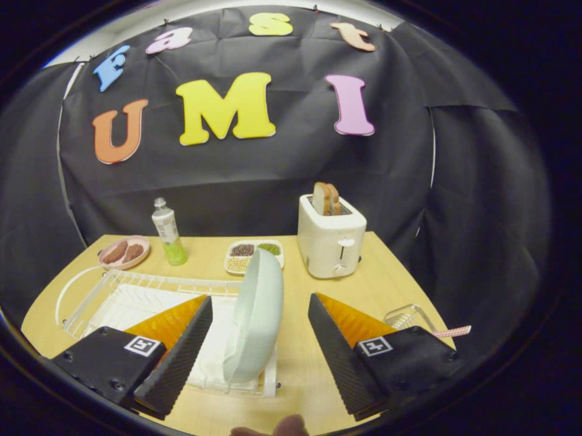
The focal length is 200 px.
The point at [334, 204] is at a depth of 46.7 centimetres.
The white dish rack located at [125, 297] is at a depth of 29.3 centimetres.
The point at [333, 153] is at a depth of 66.5 centimetres.
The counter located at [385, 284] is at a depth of 42.3 centimetres.
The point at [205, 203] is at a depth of 68.3 centimetres.
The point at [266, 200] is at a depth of 70.7 centimetres.
